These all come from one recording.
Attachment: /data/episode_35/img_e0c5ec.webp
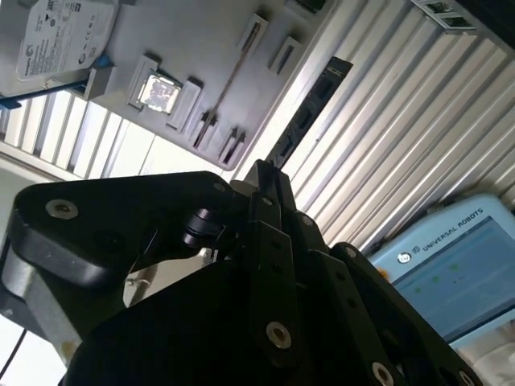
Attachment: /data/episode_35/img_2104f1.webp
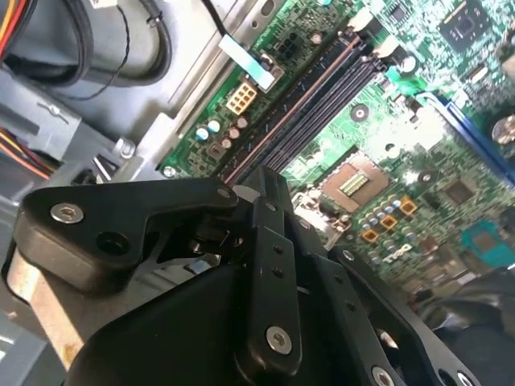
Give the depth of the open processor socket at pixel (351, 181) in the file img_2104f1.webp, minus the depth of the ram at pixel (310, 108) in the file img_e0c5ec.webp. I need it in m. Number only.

0.092

